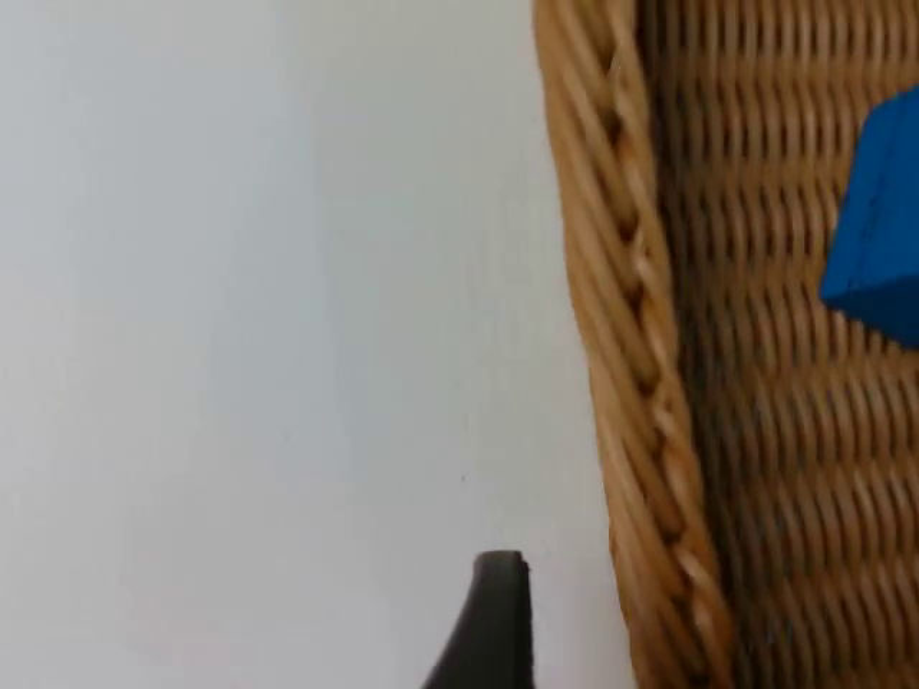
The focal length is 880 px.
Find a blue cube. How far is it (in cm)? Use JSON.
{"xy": [880, 244], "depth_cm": 20.2}
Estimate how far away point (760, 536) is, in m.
0.211
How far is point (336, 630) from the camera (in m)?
0.195
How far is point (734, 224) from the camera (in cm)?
21.5
